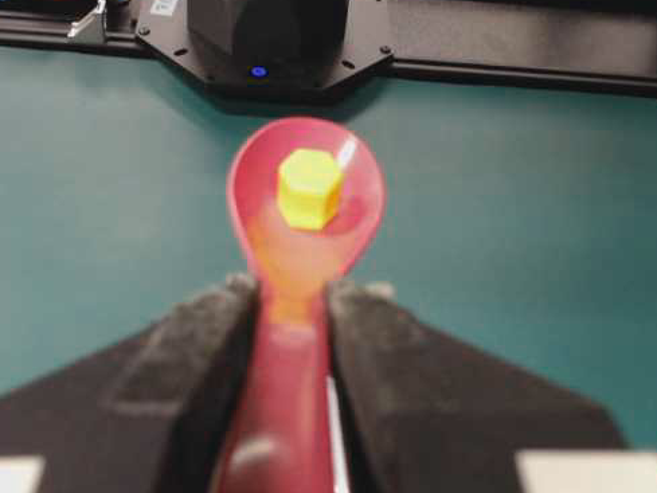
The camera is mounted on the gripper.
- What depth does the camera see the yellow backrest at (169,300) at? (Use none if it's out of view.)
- none
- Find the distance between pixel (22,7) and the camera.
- 731 millimeters
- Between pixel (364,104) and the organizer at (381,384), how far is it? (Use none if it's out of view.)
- none
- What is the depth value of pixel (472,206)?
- 608 millimeters
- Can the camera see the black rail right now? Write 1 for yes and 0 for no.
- 1
